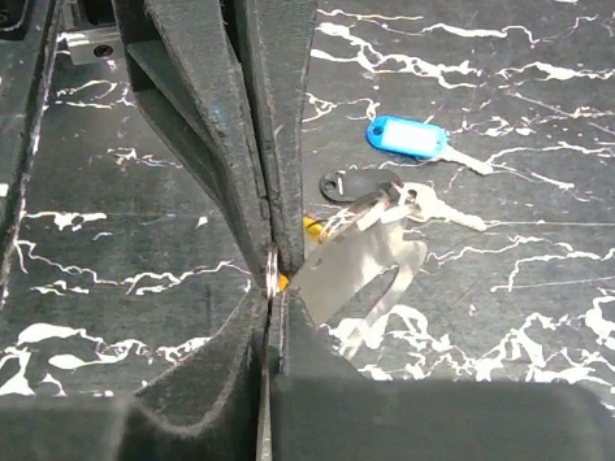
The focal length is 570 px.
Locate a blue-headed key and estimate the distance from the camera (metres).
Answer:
[410,137], 0.349 metres

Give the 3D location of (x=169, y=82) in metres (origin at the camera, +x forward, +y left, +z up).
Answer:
(0.159, 0.039, 0.042)

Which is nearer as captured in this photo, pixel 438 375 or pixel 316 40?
pixel 438 375

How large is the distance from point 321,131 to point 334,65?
5.8cm

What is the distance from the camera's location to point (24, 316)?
27.4 cm

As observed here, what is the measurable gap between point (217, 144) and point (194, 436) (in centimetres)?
10.5

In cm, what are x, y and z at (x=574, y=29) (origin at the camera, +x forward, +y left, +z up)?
(43.1, -20.3, 15.4)

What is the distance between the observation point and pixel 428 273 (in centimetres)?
31.4

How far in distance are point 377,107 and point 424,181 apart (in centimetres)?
6.1

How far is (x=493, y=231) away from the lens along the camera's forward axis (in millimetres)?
333

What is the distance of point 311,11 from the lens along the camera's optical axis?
136 millimetres

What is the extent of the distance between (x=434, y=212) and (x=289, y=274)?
0.194 meters

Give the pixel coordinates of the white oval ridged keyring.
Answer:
(356, 261)

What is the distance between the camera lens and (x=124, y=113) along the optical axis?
1.116ft

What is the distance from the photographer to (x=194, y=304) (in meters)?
0.287

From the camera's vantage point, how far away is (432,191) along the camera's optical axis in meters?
0.338

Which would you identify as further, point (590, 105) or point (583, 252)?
point (590, 105)

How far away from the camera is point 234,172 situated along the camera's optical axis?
0.465ft

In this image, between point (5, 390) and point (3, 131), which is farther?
point (3, 131)
